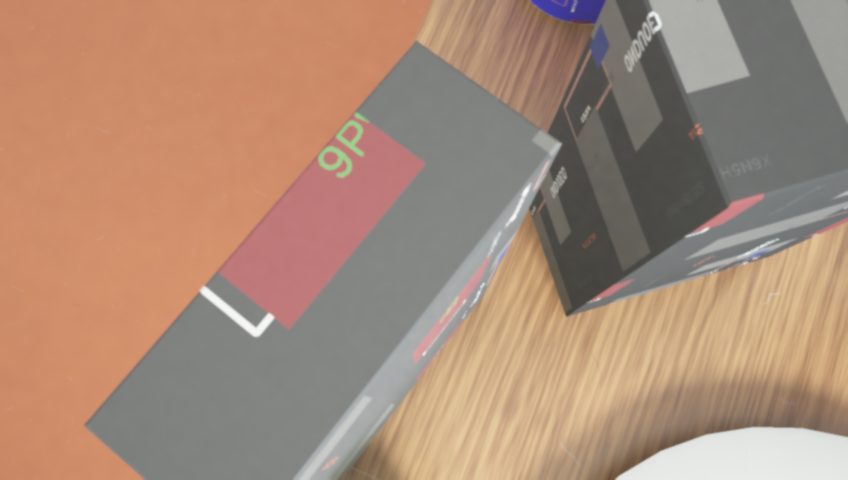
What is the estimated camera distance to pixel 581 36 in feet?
1.16

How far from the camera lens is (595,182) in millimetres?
230

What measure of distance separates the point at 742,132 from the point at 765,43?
0.073 ft

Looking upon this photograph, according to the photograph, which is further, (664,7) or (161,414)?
(664,7)

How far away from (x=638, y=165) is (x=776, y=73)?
0.04 metres

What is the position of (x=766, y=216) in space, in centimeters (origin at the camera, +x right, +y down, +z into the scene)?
(8.7, -0.6, 18.2)

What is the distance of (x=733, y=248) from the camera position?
0.784 ft

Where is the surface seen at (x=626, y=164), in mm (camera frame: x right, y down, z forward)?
(56, -21, 199)

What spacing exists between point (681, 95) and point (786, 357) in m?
0.21

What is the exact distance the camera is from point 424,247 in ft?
0.45

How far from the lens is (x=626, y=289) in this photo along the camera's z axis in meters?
0.27

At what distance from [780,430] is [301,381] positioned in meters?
0.24

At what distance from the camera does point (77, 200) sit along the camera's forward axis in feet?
4.18

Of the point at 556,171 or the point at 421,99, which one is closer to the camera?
the point at 421,99

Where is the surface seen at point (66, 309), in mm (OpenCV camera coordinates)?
(-613, 119, 1228)

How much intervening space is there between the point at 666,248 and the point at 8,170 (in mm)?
1371

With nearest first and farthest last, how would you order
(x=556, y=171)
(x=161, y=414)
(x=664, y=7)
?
(x=161, y=414) < (x=664, y=7) < (x=556, y=171)

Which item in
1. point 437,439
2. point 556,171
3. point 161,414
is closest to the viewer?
point 161,414

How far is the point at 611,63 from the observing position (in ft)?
0.62

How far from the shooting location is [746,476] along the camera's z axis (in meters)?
0.29

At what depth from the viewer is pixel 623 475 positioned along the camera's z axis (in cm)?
29.1

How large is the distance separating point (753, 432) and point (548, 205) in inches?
4.95
